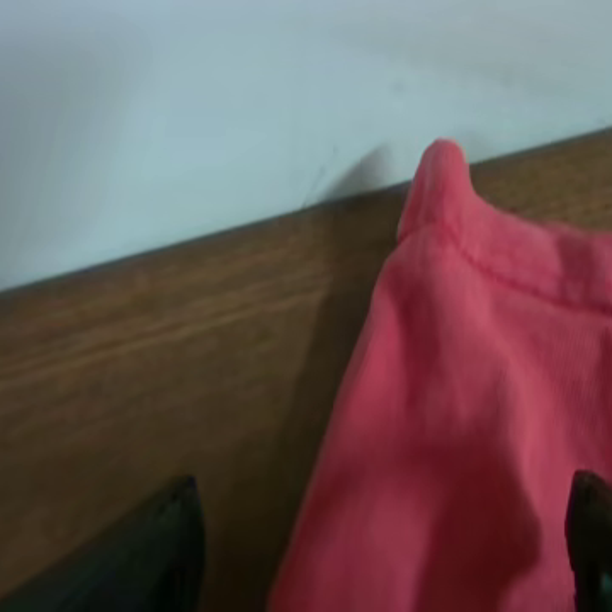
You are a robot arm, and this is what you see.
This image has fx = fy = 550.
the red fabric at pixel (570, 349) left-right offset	Right 4.3 cm
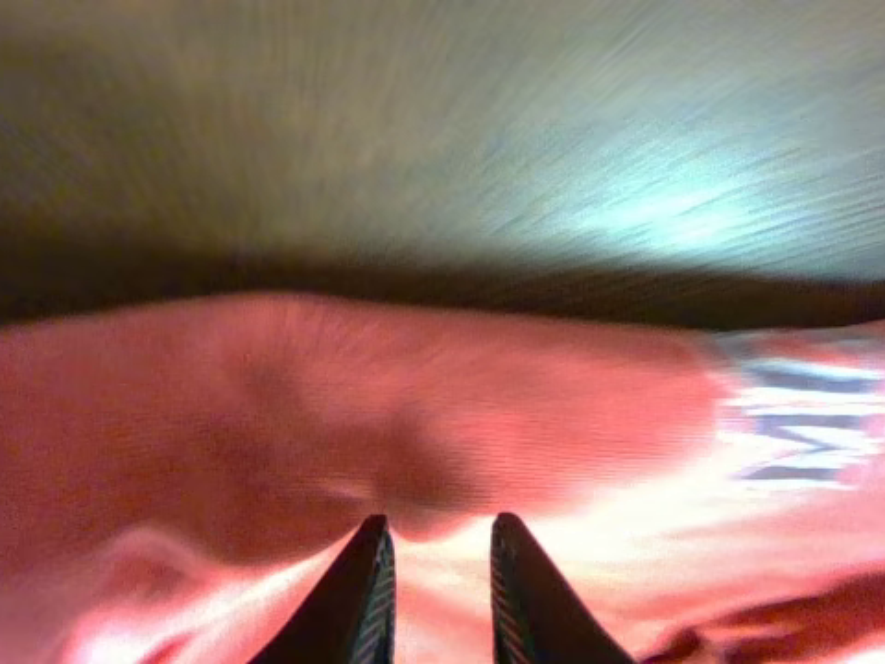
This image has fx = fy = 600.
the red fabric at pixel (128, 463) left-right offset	Left 5.2 cm
